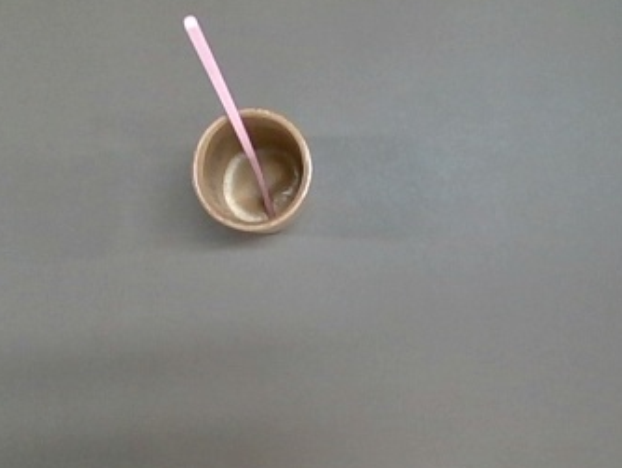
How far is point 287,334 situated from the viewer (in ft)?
2.02

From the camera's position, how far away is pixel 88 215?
617 millimetres

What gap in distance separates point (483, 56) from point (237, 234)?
25.3 centimetres

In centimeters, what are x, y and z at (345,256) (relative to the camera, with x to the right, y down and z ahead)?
(3.0, 2.0, 61.7)

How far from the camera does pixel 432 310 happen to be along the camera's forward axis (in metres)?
0.62

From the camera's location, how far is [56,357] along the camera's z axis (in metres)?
0.62

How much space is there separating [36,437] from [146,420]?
0.320ft

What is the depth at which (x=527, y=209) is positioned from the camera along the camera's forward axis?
61.7 cm

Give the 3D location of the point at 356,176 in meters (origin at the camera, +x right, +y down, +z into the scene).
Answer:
(0.039, -0.047, 0.617)

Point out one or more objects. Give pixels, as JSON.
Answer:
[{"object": "orange-brown cup", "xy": [250, 172]}, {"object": "chopstick", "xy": [220, 92]}]

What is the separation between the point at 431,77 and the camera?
617 millimetres

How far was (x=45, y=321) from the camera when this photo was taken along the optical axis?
61.6 centimetres

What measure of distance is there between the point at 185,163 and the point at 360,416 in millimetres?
263

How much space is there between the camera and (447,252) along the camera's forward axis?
61.7 cm

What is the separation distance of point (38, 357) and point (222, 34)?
1.031ft
